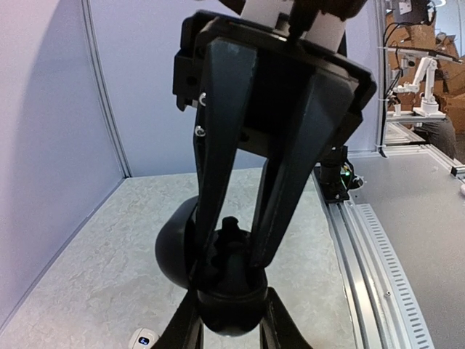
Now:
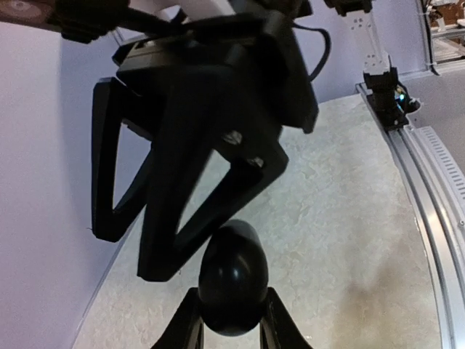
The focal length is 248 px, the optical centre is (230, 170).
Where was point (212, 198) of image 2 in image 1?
moved
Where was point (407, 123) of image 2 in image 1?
[347, 198]
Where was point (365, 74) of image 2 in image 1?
hidden
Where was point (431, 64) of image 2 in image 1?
[380, 146]
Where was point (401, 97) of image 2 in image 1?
[346, 173]
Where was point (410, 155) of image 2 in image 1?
[345, 228]
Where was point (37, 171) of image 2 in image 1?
out of view
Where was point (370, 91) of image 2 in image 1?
[318, 164]
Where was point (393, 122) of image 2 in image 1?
[334, 196]
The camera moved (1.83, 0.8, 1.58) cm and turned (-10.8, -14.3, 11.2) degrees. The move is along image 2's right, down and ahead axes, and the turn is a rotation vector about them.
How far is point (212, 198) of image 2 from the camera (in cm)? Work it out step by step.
In image 1: it moved, so can't triangulate
Depth by eye ≈ 10.9 cm
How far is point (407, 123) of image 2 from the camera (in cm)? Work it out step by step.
In image 1: (347, 198)
Lens distortion: too large to triangulate
Depth by eye ≈ 48.8 cm
